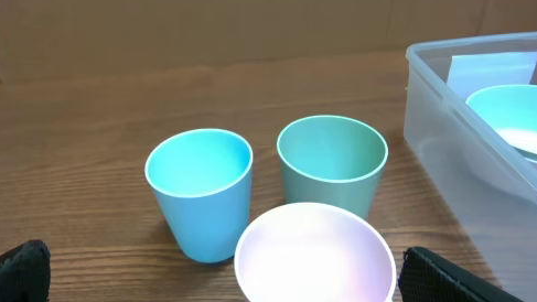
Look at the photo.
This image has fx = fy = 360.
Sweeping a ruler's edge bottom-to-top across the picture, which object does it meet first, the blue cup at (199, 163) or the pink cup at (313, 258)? the pink cup
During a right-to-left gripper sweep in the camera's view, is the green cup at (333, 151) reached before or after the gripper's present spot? before
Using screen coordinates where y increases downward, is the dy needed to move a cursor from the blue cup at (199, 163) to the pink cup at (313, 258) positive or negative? positive
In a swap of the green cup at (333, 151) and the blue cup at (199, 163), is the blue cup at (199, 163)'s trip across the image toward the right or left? right
